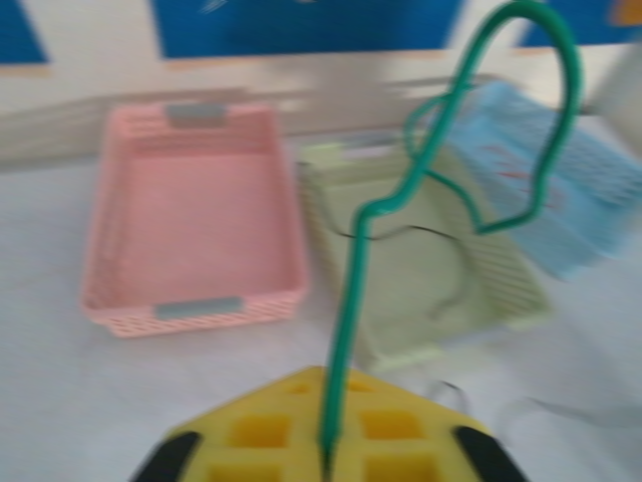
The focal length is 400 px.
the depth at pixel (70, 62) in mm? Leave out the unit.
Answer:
467
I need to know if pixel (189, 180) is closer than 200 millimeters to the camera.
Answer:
no
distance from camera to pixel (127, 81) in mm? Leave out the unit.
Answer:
504
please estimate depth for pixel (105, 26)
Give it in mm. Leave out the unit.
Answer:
446
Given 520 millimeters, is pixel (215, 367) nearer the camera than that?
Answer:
yes
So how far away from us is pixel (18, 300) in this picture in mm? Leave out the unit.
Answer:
424
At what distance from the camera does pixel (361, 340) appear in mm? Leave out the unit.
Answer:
398
